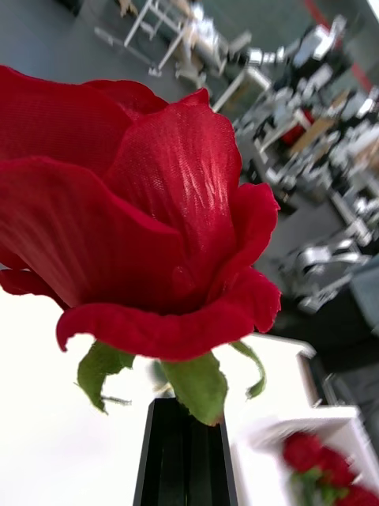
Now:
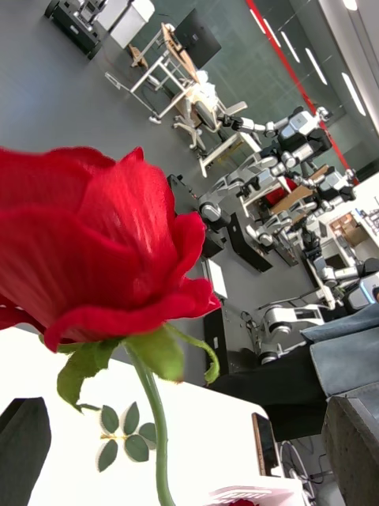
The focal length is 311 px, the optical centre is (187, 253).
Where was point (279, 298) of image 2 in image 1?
[308, 240]
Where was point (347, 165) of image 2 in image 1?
[370, 86]
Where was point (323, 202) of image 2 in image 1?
[346, 132]
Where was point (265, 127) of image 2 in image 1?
[275, 56]
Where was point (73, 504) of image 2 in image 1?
[141, 449]
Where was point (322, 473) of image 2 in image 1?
[370, 402]
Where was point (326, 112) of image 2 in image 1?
[342, 27]
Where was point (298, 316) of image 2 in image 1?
[332, 254]
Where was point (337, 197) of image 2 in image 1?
[361, 124]
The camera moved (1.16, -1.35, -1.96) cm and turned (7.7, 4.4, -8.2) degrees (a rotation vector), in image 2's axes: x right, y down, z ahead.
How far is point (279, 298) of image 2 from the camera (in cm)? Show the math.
In image 1: (308, 240)
Lens distortion: small
Without the rotation = (308, 240) rotated by (-7.7, -4.4, 8.2) degrees = (280, 297)
Disparity in x = 280 - 279 = 1 px, too small to triangulate
Depth ≈ 406.8 cm
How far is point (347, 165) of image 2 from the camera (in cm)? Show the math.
In image 1: (370, 86)
Lens distortion: small
Without the rotation = (370, 86) rotated by (-7.7, -4.4, 8.2) degrees = (347, 165)
Disparity in x = 347 - 347 = 0 px, too small to triangulate
Depth ≈ 625.4 cm
